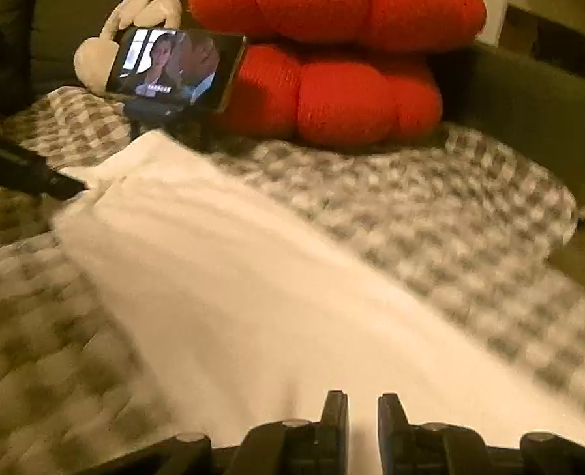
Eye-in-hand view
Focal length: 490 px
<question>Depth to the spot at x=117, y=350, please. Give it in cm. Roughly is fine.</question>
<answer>22cm</answer>
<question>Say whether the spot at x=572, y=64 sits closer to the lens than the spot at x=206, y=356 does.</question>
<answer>no</answer>
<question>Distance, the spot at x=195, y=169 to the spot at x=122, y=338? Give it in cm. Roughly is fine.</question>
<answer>19cm</answer>
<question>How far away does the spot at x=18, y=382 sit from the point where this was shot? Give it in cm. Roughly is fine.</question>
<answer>19cm</answer>
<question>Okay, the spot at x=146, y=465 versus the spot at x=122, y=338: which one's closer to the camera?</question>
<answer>the spot at x=146, y=465</answer>
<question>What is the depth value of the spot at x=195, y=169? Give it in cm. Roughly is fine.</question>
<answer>38cm</answer>
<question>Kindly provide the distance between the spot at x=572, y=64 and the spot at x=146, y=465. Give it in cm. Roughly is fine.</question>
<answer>180cm</answer>
